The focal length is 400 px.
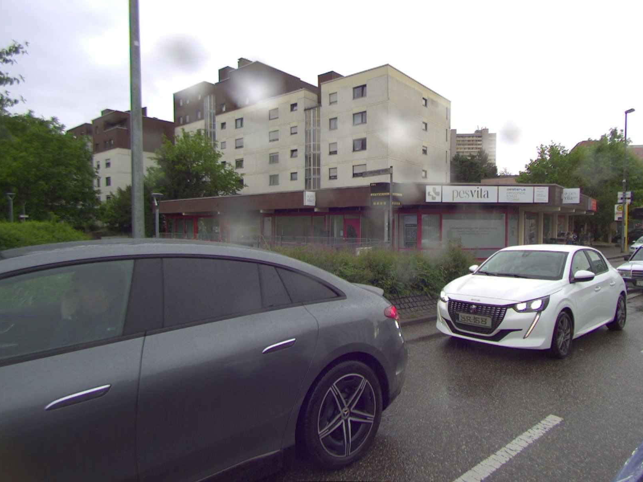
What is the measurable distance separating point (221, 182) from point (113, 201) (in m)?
24.4

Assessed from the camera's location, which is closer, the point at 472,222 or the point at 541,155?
the point at 472,222

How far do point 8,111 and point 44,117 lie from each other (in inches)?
18.2

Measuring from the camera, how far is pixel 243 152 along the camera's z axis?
182 feet

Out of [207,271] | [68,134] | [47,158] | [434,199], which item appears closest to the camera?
[207,271]

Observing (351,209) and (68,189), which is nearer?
(351,209)

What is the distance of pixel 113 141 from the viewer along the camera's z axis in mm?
60876

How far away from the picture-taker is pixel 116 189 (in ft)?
200

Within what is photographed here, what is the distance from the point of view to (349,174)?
43.3 m

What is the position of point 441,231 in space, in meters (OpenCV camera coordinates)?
(6.50, -0.52, 21.30)

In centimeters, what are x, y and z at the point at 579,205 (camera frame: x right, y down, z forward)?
(1691, -224, 2533)

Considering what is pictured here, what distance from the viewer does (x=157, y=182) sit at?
38.9 meters

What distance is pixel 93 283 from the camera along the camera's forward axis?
221 cm

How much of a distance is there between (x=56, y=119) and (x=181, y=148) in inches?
1385

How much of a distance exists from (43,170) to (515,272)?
133 feet

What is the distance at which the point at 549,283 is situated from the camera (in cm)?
506

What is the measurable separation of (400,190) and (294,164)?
33.4 m

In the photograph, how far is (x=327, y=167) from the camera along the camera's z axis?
45442mm

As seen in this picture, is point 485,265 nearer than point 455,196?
Yes

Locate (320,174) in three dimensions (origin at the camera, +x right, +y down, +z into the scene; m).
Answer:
(-0.13, -7.40, 46.01)

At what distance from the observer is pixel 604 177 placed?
39343 mm

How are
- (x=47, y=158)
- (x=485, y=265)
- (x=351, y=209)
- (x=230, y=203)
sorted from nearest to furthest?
(x=485, y=265) < (x=351, y=209) < (x=230, y=203) < (x=47, y=158)

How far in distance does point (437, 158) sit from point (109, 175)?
159 ft
